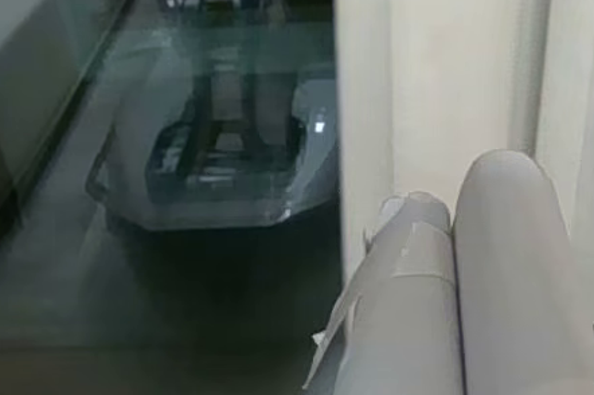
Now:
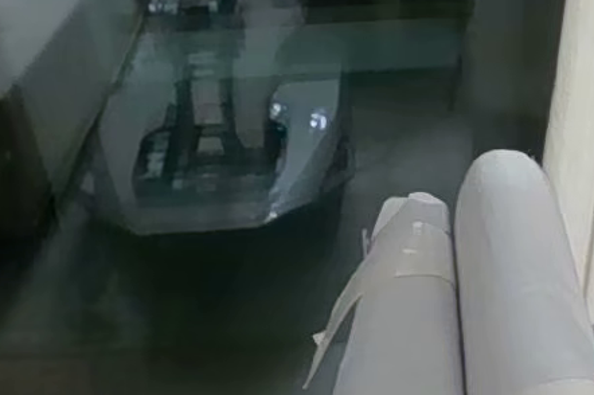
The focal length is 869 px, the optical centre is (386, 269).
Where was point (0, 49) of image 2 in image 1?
out of view
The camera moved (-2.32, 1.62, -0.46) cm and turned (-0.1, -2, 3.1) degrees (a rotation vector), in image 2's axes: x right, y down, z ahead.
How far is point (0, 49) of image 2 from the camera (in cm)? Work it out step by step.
Match in image 1: out of view, so can't triangulate
Depth by eye: about 77.6 cm
